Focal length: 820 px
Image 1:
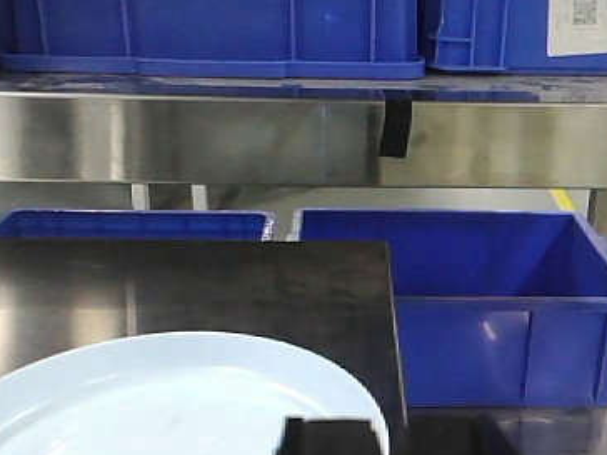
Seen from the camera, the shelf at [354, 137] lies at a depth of 54.3 cm.
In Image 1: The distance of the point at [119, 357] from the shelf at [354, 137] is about 21.7 cm.
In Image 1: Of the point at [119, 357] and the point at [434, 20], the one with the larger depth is the point at [434, 20].
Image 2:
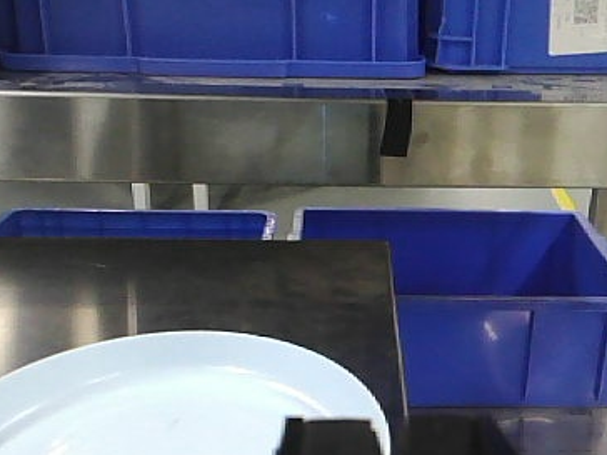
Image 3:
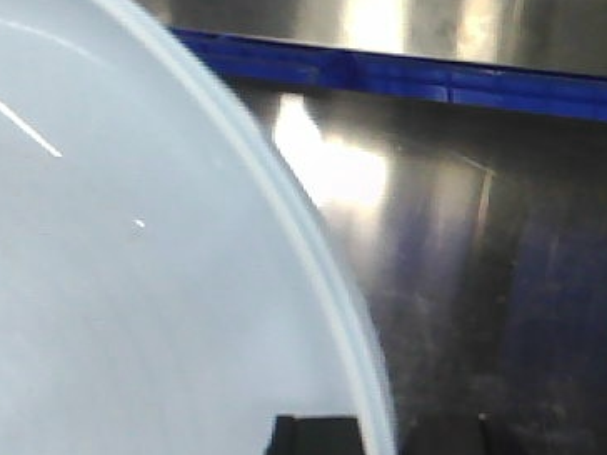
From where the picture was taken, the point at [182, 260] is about 15.2 cm away.
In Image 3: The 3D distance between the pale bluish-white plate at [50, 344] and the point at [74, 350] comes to 0.5 cm.
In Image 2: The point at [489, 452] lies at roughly 10.0 cm from the camera.
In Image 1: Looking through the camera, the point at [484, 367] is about 104.6 cm away.
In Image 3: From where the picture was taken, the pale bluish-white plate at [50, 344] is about 16.7 cm away.
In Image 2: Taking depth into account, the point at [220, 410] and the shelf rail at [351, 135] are 22.4 cm apart.
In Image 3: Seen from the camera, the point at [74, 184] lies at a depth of 15.9 cm.
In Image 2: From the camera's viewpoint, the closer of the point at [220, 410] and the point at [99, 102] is the point at [220, 410].
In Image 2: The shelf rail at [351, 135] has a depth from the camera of 54.1 cm.
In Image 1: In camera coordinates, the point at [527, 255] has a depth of 113.6 cm.
